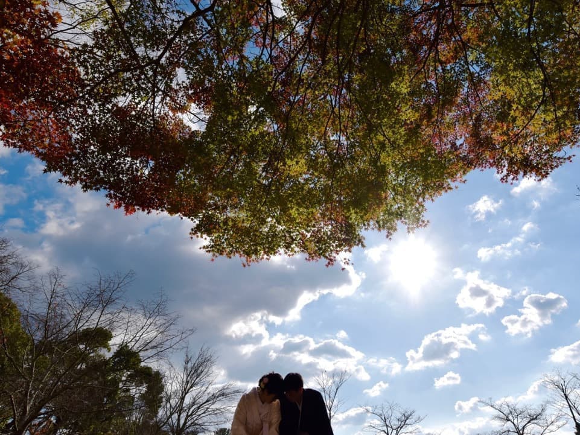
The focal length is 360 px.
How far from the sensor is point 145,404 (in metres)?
16.8

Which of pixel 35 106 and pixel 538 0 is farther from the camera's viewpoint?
pixel 35 106

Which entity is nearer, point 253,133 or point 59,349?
point 253,133

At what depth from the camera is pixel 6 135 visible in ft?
21.8

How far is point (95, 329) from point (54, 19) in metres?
8.66

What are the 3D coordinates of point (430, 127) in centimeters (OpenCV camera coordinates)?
(299, -192, 747)

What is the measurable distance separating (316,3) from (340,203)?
3.58m

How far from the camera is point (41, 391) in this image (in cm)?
1046

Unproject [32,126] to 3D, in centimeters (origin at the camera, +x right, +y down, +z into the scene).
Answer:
(-480, -170, 673)

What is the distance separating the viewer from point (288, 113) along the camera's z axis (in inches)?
240

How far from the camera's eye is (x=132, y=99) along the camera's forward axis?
22.2 ft

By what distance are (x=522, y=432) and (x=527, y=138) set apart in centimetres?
3024

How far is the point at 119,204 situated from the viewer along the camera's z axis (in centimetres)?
713

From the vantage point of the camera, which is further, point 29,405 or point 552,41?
point 29,405

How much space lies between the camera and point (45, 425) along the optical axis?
12.9m

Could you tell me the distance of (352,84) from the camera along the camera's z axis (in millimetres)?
6757

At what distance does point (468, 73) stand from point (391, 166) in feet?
7.76

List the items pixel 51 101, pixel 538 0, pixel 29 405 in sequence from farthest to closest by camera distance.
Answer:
pixel 29 405 > pixel 51 101 > pixel 538 0

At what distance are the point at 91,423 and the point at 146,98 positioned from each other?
48.2 ft

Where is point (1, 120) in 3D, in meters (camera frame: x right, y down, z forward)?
(-5.17, -1.75, 6.48)

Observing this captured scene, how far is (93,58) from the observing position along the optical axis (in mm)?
6533

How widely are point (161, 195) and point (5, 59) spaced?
326cm

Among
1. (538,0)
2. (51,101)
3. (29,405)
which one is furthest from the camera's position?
(29,405)
